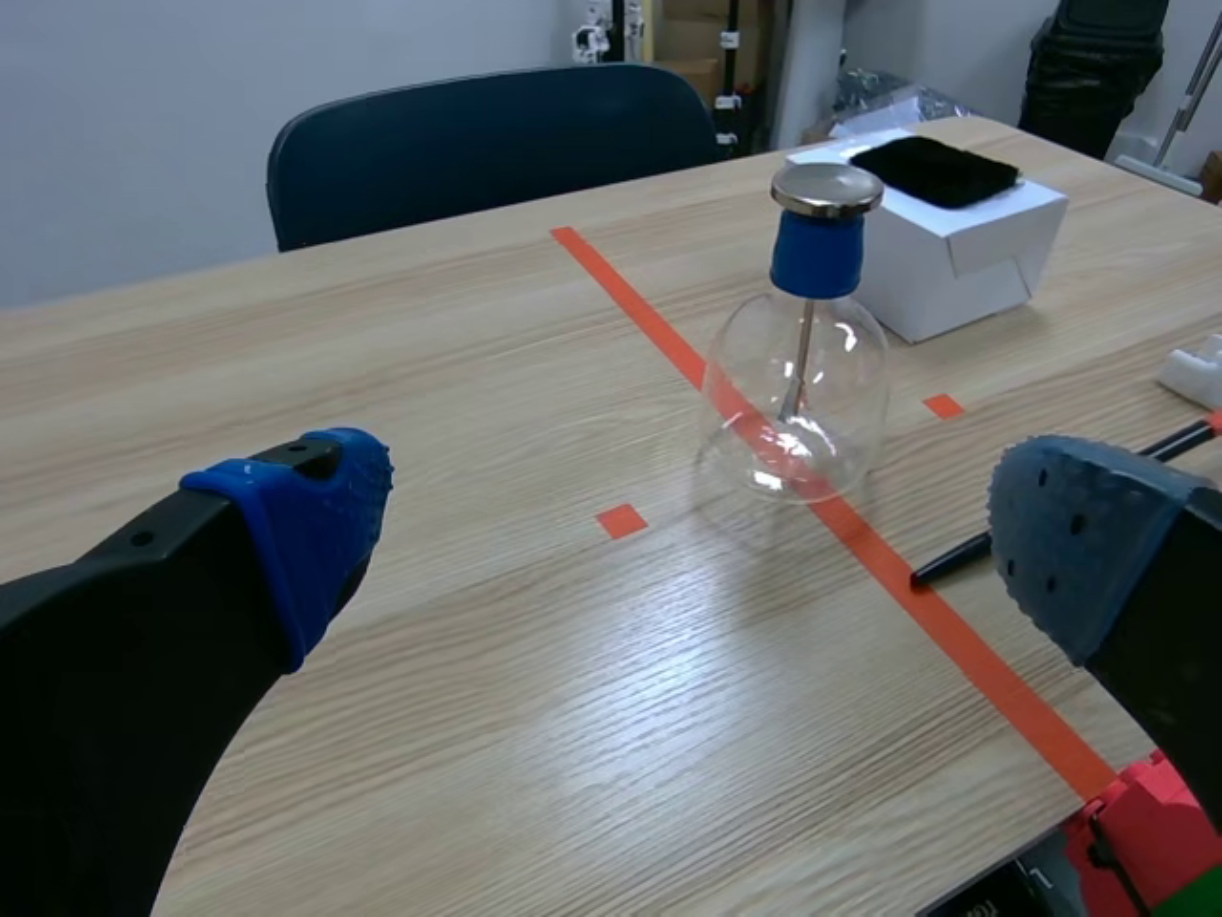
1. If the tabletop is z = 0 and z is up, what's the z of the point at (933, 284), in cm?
4.3
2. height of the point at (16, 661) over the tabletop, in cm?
23.0
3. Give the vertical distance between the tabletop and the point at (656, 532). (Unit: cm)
0.0
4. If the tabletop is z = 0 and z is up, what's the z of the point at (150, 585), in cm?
22.4
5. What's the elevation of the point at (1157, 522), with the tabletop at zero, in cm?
22.2
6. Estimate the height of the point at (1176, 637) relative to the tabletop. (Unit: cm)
21.3
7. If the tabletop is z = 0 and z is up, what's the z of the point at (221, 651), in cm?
20.9
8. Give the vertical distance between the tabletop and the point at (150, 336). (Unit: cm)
0.0
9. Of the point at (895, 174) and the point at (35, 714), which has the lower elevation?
point at (895, 174)
